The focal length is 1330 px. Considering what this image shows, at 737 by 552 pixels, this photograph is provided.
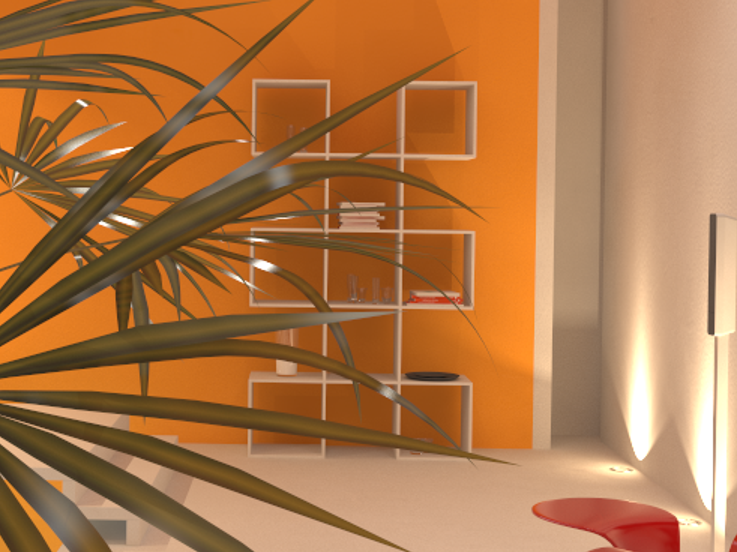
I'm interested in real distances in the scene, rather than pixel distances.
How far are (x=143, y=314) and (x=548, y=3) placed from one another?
5.39 meters

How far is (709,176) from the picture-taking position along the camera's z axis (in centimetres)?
584

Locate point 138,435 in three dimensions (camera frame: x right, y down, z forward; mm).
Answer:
(-212, 148, 1223)

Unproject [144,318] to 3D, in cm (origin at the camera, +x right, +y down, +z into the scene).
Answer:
(-42, 8, 248)

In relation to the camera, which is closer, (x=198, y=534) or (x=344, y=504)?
(x=198, y=534)

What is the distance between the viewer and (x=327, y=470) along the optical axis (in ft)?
22.2

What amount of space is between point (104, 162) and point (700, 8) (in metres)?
3.64

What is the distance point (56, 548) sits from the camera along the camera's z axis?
741 centimetres

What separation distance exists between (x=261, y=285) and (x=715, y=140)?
2.71 m

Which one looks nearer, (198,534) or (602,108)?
(198,534)

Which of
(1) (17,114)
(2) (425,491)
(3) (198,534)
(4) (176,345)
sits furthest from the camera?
(1) (17,114)

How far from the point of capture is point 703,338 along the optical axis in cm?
592

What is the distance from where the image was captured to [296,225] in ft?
24.3

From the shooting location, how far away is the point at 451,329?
7.47 meters

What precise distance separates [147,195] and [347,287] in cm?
409

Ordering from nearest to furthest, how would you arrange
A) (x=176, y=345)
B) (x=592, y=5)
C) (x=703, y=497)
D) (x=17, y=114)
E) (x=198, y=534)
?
(x=198, y=534) < (x=176, y=345) < (x=703, y=497) < (x=17, y=114) < (x=592, y=5)

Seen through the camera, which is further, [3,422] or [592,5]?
[592,5]

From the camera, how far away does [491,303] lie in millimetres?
7480

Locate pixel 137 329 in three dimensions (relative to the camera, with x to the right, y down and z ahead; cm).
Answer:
(-22, 5, 125)

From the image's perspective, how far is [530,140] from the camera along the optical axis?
7448mm

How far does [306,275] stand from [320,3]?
151 centimetres

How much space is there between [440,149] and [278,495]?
6370mm

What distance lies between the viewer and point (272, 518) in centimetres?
567
